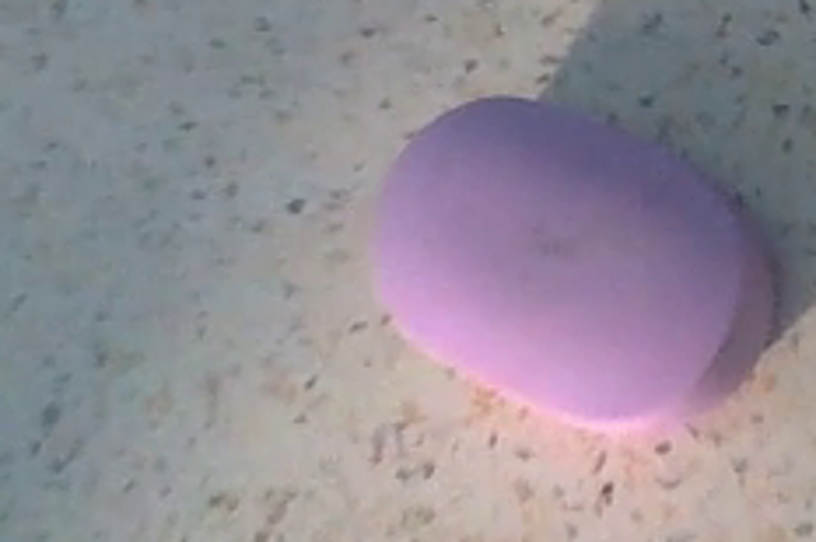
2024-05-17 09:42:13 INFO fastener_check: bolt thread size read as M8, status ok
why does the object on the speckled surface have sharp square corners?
it doesn't, its corners are smooth and rounded.
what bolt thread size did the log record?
m8
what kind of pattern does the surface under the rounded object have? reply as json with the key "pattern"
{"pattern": "speckled"}
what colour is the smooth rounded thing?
it's a pinkish purple.
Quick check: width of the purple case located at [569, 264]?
1.6 inches
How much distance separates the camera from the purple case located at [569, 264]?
7.4 inches
